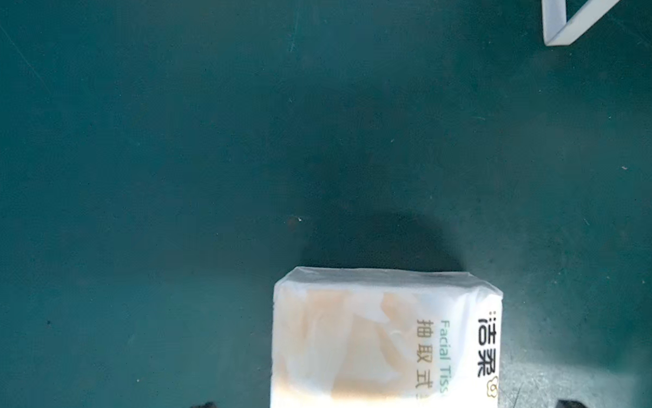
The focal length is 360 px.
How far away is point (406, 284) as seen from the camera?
138mm

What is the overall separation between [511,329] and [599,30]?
0.490 feet

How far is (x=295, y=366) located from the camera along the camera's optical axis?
0.136m

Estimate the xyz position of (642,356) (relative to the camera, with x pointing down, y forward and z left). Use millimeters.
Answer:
(74, 163, -163)

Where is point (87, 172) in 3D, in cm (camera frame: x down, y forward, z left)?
(-1.5, 19.6, 11.2)

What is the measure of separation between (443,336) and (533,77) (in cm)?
12.8

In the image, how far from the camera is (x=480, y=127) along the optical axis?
0.171m

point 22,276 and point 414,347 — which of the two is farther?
point 22,276

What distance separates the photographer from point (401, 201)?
177mm

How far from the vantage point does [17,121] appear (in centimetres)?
20.0

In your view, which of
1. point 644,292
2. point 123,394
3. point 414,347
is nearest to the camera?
point 414,347

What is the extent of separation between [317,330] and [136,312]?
107 millimetres

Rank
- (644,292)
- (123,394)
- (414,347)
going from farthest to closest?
(123,394) > (644,292) > (414,347)

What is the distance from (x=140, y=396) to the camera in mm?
197

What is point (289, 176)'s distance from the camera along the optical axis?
18.4 centimetres

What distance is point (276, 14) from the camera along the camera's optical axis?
0.183 meters

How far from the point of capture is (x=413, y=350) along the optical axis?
12.9 cm

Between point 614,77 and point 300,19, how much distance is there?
0.161 meters

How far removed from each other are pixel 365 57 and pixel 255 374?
0.511 feet

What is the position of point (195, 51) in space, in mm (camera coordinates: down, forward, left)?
(-70, 188, 61)

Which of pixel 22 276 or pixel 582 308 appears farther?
pixel 22 276

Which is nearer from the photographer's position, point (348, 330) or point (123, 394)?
point (348, 330)

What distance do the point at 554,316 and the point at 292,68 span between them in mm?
176
